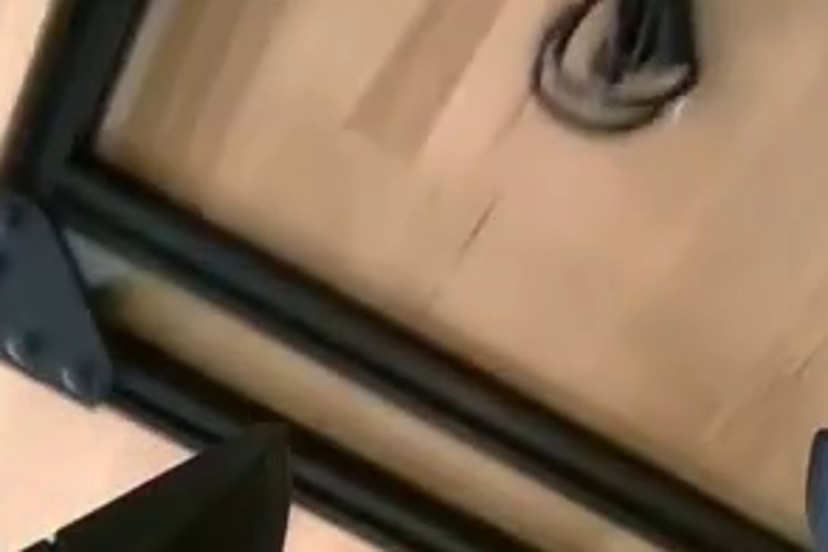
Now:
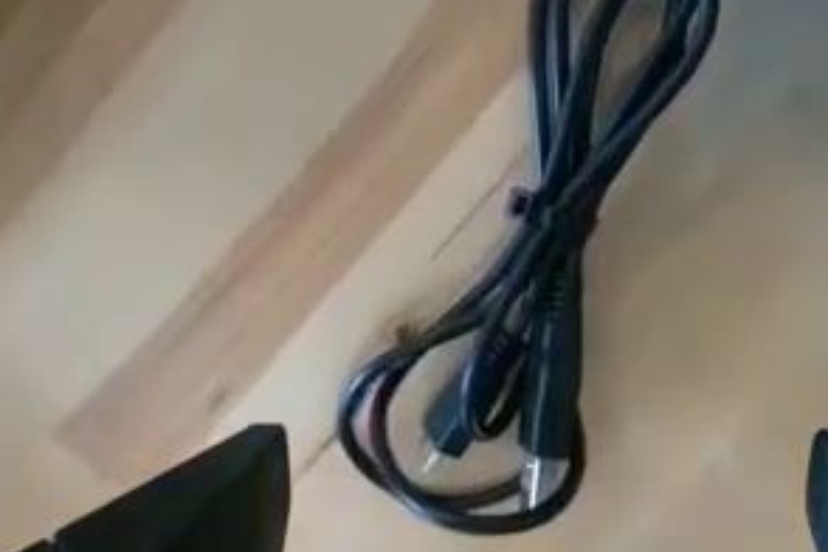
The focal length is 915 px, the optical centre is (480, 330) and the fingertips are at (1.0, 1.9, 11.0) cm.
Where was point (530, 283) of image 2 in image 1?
out of view
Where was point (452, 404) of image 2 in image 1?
[606, 51]
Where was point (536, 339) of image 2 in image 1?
out of view
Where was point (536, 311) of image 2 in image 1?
out of view
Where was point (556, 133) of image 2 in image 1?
out of view
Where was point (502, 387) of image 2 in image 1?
[639, 32]
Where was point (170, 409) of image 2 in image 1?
[419, 93]
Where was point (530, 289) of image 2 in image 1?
out of view
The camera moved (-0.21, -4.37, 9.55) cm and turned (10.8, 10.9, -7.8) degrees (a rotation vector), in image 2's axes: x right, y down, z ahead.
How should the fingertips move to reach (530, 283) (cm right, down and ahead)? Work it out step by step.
Match in image 1: out of view, so can't triangulate
Estimated depth ≈ 18.2 cm
Right of the camera = (x - centre x) * depth / focal length = (530 - 480) * 18.2 / 915 = 1.0 cm
Down from the camera = (y - centre y) * depth / focal length = (283 - 330) * 18.2 / 915 = -0.9 cm
Offset = (right, down, depth) - fingertips = (1.0, -0.9, 18.2) - (1.0, 1.9, 11.0) = (0.0, -2.8, 7.2) cm
Between the fingers? no
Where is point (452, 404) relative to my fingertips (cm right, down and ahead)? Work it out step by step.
Match in image 1: (606, 51)
Lens distortion: small
Without the rotation = (606, 51) rotated by (-10.8, -10.9, 7.8) degrees = (453, 240)
Disparity in y = 240 - 404 = -164 px
Pixels from centre = 240 - 330 = -90 px
Depth = (focal length * move down - pixels from centre * move ahead) / disparity = (915 * (-4.37) - (-90) * 9.55) / (-164) = (-3998.55 - (-859.5)) / (-164) = -3139.05 / (-164) = 19.1 cm
Right of the camera = (x - centre x) * depth / focal length = (452 - 480) * 19.1 / 915 = -0.6 cm
Down from the camera = (y - centre y) * depth / focal length = (404 - 330) * 19.1 / 915 = 1.5 cm
Offset = (right, down, depth) - fingertips = (-0.6, 1.5, 19.1) - (1.0, 1.9, 11.0) = (-1.6, -0.4, 8.1) cm
Between the fingers? no
